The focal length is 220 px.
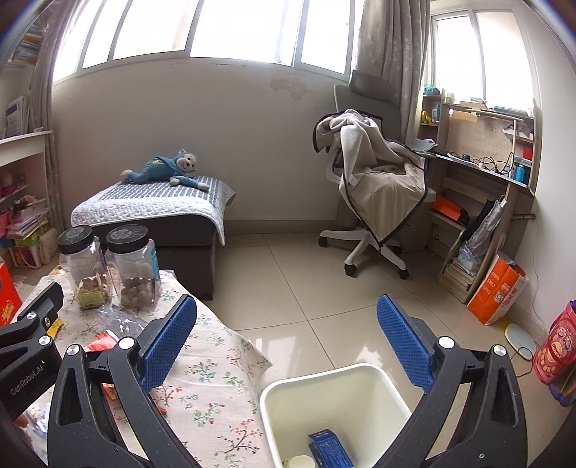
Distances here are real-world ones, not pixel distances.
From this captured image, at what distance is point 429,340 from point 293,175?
1.318m

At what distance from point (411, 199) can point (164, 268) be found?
989 mm

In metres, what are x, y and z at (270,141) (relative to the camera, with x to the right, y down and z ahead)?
(-0.102, -0.534, 1.188)

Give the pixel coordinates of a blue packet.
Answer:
[329, 450]

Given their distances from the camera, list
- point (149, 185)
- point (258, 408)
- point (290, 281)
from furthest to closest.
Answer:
point (290, 281) > point (149, 185) > point (258, 408)

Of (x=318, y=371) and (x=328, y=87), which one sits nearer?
(x=318, y=371)

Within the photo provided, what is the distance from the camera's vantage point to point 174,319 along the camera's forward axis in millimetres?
84

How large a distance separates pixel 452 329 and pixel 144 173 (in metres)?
1.520

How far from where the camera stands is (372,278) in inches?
42.02

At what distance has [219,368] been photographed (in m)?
0.301

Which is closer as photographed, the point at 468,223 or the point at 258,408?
the point at 258,408

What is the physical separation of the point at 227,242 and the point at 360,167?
31.93 inches

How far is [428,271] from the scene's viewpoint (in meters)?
1.185

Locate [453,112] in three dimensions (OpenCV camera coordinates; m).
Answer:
(1.264, -0.937, 1.146)

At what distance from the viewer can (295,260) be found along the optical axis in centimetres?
115.8

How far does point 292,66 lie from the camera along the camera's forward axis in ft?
3.348

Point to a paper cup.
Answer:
(301, 462)

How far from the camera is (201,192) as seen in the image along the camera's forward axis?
748 millimetres

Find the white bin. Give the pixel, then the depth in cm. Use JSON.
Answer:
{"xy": [360, 374], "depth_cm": 32.6}

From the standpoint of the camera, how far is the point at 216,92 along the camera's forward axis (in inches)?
38.15
